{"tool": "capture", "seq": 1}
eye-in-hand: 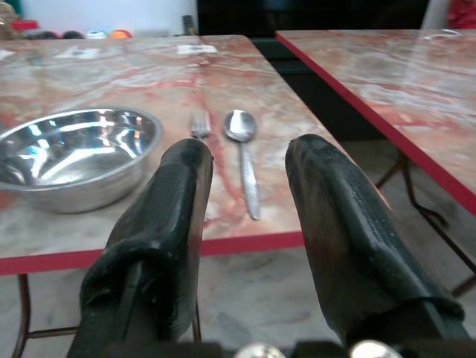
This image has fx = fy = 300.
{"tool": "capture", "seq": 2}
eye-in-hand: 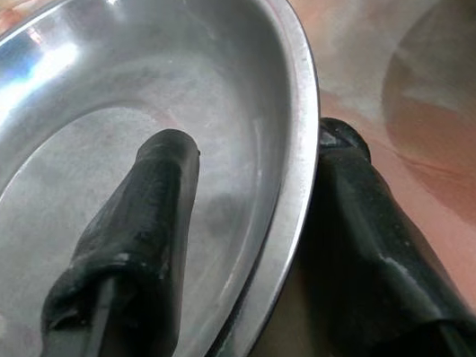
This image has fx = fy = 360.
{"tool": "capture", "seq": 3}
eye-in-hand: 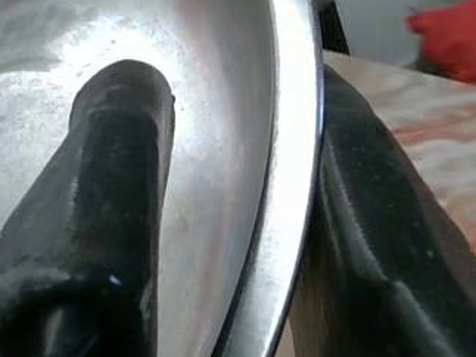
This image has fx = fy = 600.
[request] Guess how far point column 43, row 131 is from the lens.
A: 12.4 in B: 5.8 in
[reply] B
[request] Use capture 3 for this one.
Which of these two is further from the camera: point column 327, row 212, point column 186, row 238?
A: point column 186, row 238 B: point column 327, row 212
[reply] A
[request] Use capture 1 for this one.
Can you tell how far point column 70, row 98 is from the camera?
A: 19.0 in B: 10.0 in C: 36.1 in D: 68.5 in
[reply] A
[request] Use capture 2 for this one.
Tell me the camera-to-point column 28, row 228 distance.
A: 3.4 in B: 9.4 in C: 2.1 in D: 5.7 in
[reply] D
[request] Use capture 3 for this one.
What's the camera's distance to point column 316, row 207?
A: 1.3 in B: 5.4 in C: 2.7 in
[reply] C
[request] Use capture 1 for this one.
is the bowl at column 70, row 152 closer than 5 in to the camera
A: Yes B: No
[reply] B
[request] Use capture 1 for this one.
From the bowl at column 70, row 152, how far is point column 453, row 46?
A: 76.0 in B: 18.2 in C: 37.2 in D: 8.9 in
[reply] C
